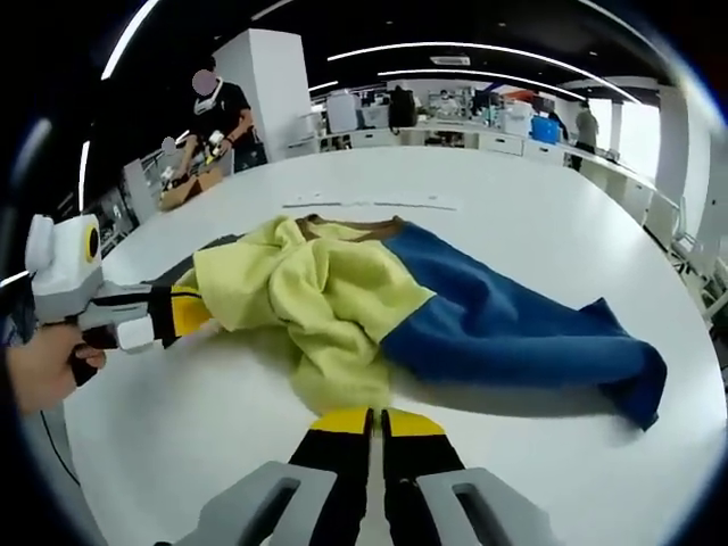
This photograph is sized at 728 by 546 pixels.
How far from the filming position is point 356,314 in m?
0.141

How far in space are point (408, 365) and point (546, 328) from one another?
0.325ft

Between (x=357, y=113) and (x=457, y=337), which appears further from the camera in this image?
(x=357, y=113)

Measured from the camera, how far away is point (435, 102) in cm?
404.6

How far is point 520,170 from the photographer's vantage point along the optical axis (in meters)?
0.471

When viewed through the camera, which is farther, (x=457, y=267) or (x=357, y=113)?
(x=357, y=113)

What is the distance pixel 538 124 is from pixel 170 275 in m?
2.549

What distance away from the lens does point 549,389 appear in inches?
4.23

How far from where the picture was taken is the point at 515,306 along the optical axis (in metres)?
0.155

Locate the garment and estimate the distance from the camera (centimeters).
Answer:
[377, 302], 14.4 centimeters

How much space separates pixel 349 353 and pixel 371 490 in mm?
78

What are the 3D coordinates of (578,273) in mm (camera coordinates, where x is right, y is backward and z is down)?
(207, -178, -23)

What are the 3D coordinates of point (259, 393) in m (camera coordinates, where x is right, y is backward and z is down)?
(-0.073, -0.134, 0.063)

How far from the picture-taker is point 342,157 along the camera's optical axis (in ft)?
2.273

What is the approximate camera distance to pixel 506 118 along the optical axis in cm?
139.9

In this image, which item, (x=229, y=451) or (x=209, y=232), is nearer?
(x=229, y=451)

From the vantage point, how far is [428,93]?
13.148 ft

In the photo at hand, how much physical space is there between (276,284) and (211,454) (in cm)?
11.9
